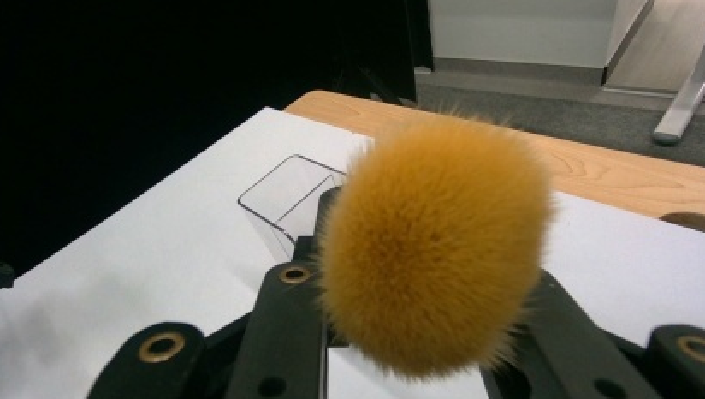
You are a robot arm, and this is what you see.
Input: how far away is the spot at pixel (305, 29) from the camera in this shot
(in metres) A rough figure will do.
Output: 1.1
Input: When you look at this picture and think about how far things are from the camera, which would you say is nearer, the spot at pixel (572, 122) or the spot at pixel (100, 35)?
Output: spot at pixel (100, 35)
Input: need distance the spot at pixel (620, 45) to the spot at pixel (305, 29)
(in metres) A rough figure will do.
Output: 1.4
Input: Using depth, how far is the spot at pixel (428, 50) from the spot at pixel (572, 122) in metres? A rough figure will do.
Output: 0.8
